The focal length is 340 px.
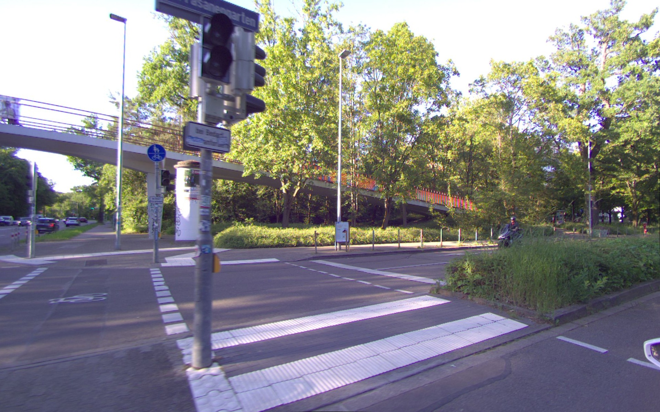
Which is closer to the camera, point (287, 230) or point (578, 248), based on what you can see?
point (578, 248)

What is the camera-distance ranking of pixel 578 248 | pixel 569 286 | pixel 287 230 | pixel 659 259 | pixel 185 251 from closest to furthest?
pixel 569 286 < pixel 578 248 < pixel 659 259 < pixel 185 251 < pixel 287 230

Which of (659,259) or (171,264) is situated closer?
(659,259)

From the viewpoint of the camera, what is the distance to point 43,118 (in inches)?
654

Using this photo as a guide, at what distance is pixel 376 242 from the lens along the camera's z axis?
18275 mm

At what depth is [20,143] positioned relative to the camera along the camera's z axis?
58.6 ft

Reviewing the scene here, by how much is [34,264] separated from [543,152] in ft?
105

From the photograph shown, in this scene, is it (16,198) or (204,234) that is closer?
(204,234)

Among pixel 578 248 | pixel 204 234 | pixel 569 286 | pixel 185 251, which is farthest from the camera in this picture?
pixel 204 234

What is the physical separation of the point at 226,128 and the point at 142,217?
30.5m

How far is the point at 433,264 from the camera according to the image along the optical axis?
10765 mm

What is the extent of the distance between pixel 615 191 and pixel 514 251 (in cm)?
6295

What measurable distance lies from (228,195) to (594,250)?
88.1 ft

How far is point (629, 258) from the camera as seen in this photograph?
23.7 ft

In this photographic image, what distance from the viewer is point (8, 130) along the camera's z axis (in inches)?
635

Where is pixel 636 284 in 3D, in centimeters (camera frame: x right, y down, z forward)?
(597, 144, 666)

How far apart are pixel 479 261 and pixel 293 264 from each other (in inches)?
242

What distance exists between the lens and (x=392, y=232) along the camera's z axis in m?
20.3

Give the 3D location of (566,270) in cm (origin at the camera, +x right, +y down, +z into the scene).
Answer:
(398, 101, 576)

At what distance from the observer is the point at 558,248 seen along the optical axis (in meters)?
5.51

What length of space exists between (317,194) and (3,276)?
23955 millimetres

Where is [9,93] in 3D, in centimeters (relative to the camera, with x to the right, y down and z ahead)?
(-1514, -518, 1586)

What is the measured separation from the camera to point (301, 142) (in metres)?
16.6
